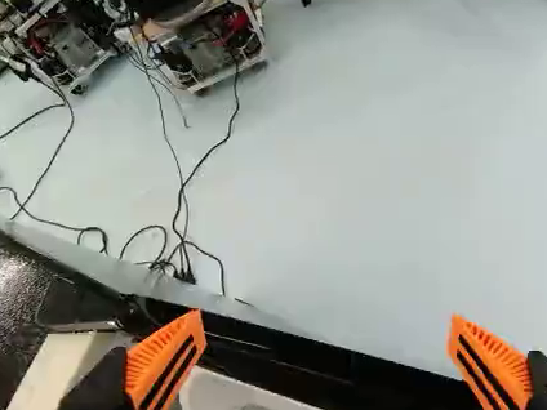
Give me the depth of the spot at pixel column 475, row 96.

1110 millimetres

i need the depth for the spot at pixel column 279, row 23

1752 millimetres

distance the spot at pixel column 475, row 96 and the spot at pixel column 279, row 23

1080 millimetres

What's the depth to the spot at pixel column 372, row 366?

182 millimetres

